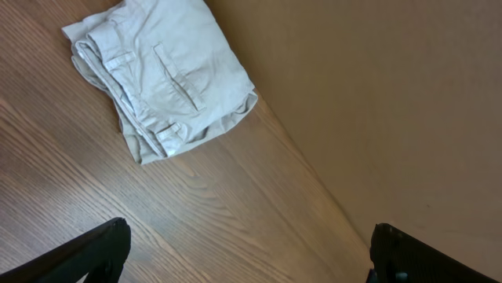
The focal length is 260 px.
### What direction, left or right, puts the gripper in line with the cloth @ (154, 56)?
left

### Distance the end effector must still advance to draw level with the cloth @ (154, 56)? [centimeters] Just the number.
37.2

